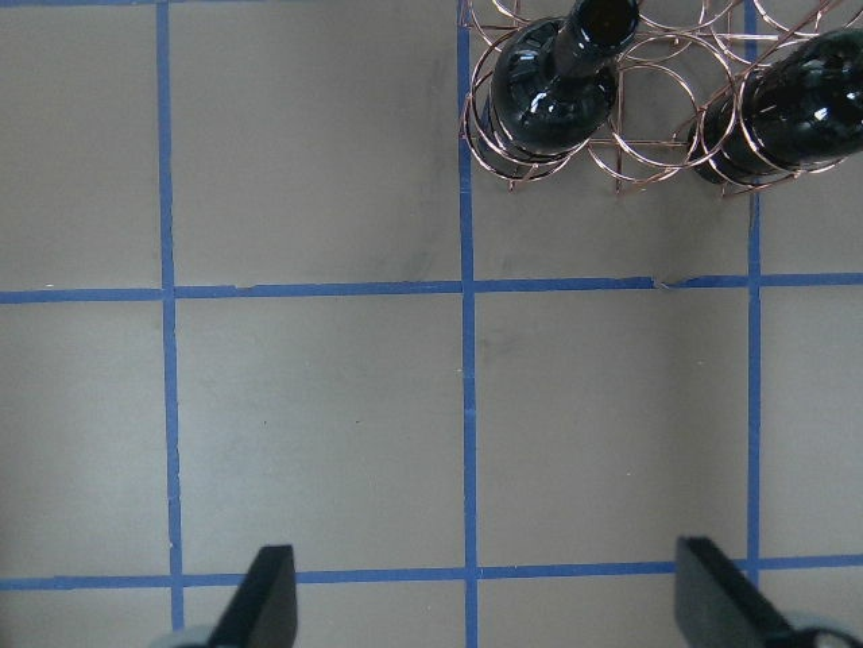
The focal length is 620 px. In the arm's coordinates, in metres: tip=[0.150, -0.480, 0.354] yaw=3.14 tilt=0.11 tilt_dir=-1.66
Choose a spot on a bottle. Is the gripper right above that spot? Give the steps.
Bottle: pixel (553, 93)
Going straight down, the gripper lands at: (447, 402)
Gap right in the image ~ 0.055 m
Gap up in the image ~ 0.181 m
Image right, in the arm's axes = (cos(yaw), sin(yaw)) = (cos(3.14), sin(3.14)) = (-1.000, 0.002)
Image up, in the arm's axes = (-sin(yaw), cos(yaw)) = (-0.002, -1.000)
Move = gap right * image right + gap up * image up = 0.055 * (-1.000, 0.002) + 0.181 * (-0.002, -1.000) = (-0.055, -0.181) m
Target = tip + move = (0.150, -0.480) + (-0.055, -0.181) = (0.095, -0.661) m
Length of the move = sqrt((-0.055)**2 + (-0.181)**2) = 0.189 m
Lined up (within 0.02 m)? 0.189 >= 0.02, so no
